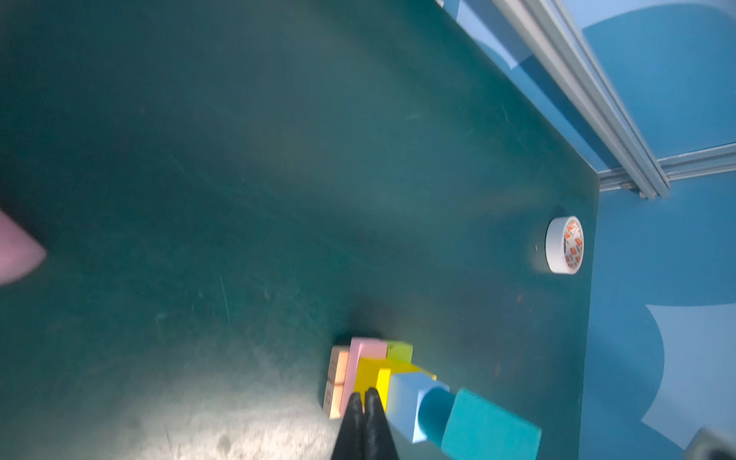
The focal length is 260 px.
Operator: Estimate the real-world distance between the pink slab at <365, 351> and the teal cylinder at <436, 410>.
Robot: 7.1 centimetres
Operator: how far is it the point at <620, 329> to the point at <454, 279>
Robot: 49.5 centimetres
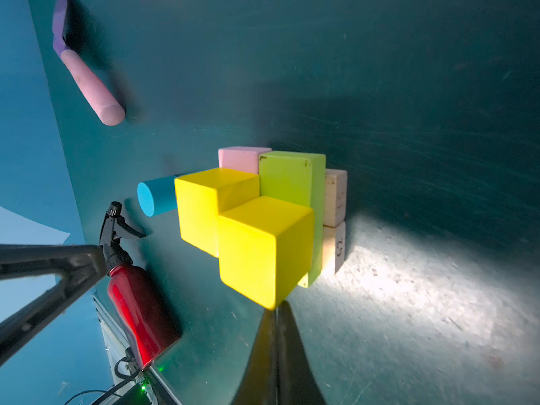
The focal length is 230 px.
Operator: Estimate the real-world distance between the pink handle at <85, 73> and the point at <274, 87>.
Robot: 24.9 centimetres
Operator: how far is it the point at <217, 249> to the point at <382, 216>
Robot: 8.0 centimetres
